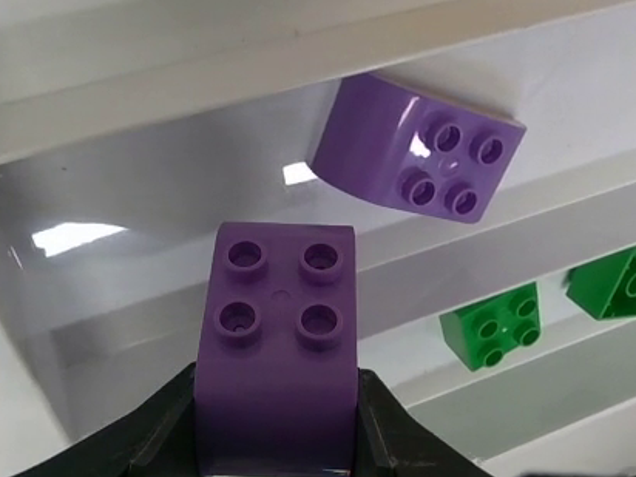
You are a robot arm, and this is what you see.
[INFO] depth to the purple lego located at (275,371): 119 mm
